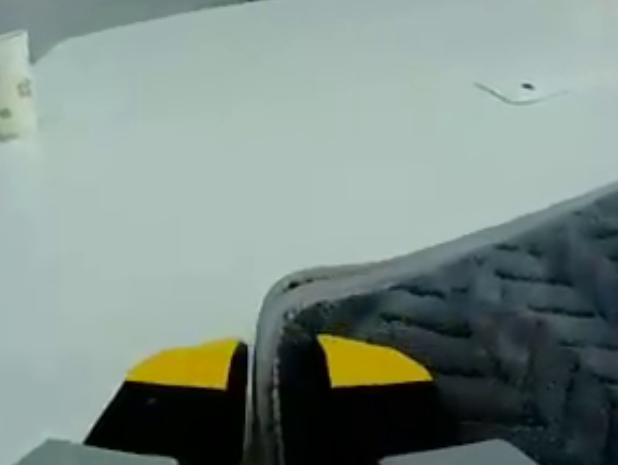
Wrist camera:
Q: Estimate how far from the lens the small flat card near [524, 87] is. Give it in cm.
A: Approx. 33cm.
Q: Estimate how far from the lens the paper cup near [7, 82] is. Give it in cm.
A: Approx. 30cm.
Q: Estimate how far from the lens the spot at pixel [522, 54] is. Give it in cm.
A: Approx. 40cm.
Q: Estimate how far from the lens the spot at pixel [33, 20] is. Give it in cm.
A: Approx. 185cm.
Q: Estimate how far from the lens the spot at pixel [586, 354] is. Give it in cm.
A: Approx. 13cm.
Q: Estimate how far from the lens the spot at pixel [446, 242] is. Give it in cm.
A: Approx. 19cm.
